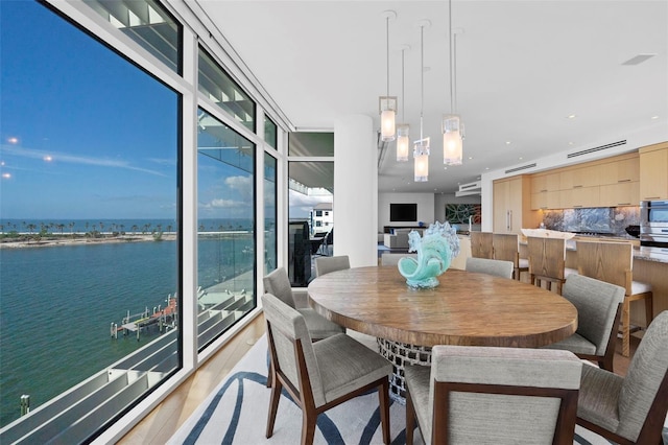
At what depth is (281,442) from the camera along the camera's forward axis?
1572 mm

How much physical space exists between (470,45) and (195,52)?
2154mm

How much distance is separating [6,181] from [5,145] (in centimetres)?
14

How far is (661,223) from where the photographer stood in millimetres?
4668

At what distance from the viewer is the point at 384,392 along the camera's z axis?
151cm

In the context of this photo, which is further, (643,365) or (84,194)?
(84,194)

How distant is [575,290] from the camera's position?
6.07 ft

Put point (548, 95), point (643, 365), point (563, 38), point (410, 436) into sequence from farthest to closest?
point (548, 95) → point (563, 38) → point (410, 436) → point (643, 365)

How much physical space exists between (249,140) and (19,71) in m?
2.25

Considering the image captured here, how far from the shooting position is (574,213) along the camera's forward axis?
7.11 meters

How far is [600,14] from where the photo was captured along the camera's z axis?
2.08 m

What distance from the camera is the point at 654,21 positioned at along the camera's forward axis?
7.07 feet

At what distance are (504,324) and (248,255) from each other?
3061mm

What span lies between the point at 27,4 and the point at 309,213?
3.91 metres

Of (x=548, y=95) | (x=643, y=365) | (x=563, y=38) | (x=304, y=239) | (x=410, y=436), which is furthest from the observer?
(x=304, y=239)

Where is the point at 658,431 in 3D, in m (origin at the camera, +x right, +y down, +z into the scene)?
(1.07, 0.69, 1.01)

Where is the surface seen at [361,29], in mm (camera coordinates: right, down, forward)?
(204, -1420, 2260)

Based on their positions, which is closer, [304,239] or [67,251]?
[67,251]

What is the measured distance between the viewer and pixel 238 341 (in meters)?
2.95

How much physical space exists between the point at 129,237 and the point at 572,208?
8.37m

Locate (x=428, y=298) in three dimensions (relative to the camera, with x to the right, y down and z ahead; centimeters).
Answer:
(51, 41, 165)

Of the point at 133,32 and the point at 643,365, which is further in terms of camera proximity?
the point at 133,32

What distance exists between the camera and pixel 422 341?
117 centimetres
